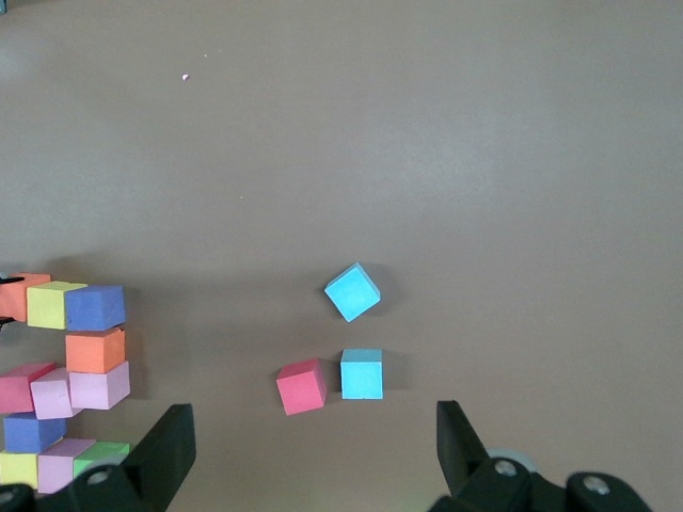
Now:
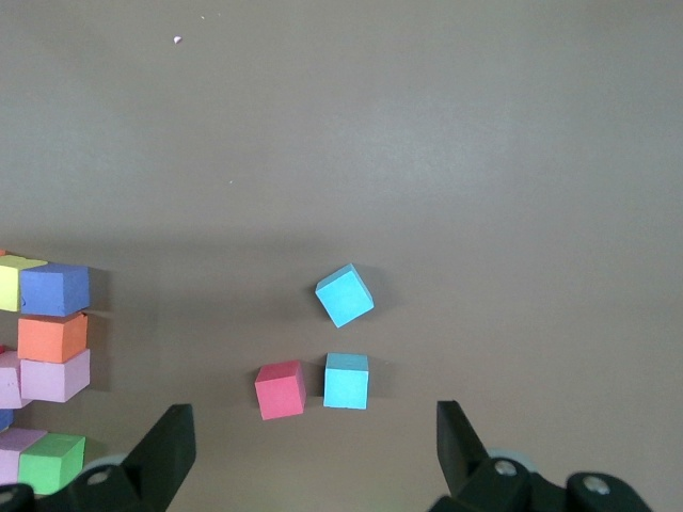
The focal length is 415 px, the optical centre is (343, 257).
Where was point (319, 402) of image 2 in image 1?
[339, 397]
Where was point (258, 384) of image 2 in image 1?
[280, 381]
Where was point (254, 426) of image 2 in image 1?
[279, 421]
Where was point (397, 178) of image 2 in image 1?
[392, 179]
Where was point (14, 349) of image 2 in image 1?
[63, 364]
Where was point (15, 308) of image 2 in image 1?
[62, 326]
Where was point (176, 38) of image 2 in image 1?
[184, 76]
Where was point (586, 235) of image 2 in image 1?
[582, 215]
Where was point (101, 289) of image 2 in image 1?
[135, 305]
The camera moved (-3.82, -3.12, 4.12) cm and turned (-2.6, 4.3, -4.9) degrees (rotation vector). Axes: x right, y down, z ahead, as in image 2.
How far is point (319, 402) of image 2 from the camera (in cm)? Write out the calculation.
Same point in image 1: (339, 397)
Lens distortion: small
Corrected for the turn = (339, 397) rotated by (2.6, -4.3, 4.9) degrees = (297, 375)
Disparity in y = 375 − 402 = -27 px
Pixels from centre = 375 − 257 = 118 px
Depth = (focal length × move down − pixels from centre × move ahead) / disparity = (415 × (-3.12) − 118 × 4.12) / (-27) = (-1294.8 − 486.16) / (-27) = -1780.96 / (-27) = 66.0 cm
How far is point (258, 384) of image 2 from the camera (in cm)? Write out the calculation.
Same point in image 1: (280, 381)
Lens distortion: small
Corrected for the turn = (280, 381) rotated by (2.6, -4.3, 4.9) degrees = (239, 355)
Disparity in y = 355 − 384 = -29 px
Pixels from centre = 355 − 257 = 98 px
Depth = (focal length × move down − pixels from centre × move ahead) / disparity = (415 × (-3.12) − 98 × 4.12) / (-29) = (-1294.8 − 403.76) / (-29) = -1698.56 / (-29) = 58.6 cm
